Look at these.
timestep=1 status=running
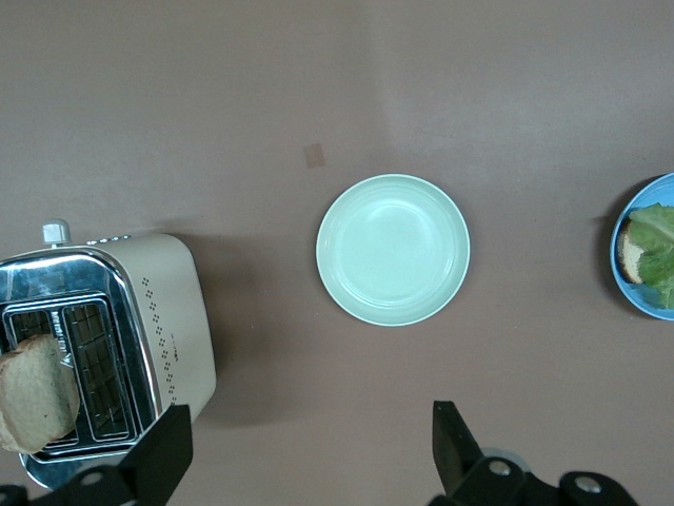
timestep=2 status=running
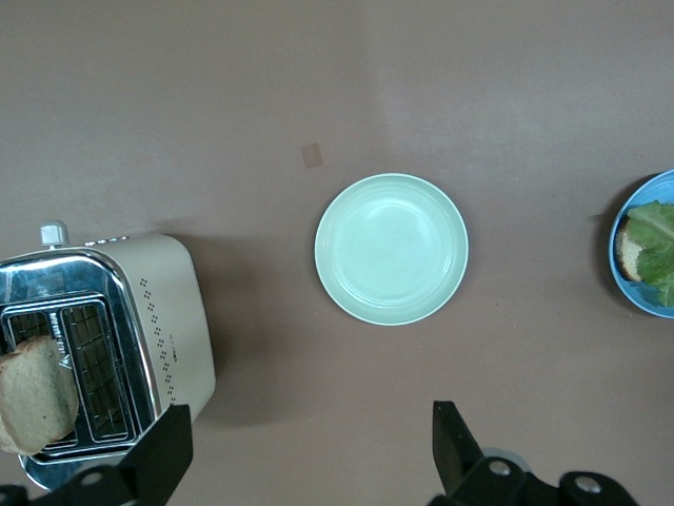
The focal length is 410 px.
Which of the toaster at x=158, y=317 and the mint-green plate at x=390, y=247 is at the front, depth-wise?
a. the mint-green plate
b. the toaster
b.
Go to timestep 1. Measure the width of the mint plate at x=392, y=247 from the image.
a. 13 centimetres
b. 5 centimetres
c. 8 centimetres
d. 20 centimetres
d.
